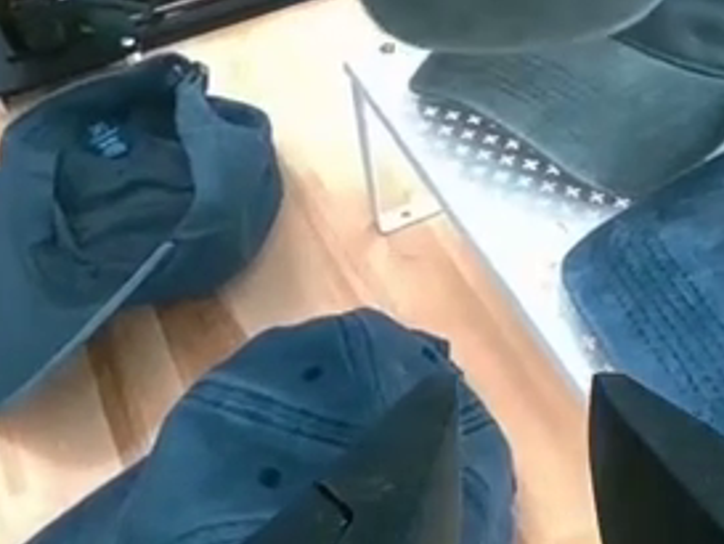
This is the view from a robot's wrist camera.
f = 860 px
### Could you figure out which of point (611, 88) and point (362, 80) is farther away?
Point (362, 80)

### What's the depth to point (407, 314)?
51.9 centimeters

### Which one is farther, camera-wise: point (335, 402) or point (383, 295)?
Point (383, 295)

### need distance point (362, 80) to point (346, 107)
19.6 centimeters

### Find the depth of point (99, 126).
61.9 centimeters

